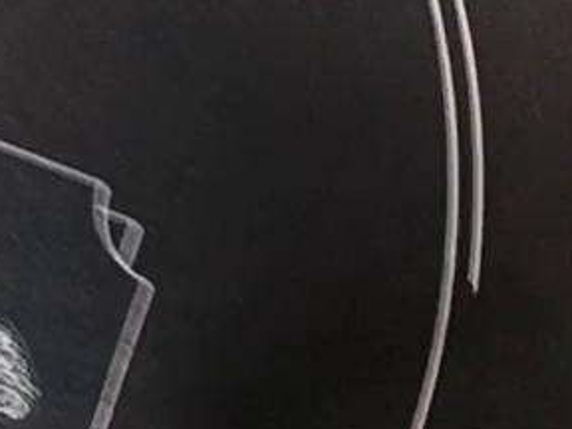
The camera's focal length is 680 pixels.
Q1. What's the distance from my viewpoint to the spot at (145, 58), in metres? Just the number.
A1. 0.12

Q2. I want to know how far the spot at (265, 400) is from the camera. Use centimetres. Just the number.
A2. 12

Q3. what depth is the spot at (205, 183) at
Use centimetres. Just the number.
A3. 12

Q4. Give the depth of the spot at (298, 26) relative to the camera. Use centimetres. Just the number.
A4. 12

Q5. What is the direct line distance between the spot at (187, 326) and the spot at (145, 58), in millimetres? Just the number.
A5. 50

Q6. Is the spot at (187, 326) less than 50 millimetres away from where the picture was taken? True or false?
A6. False.

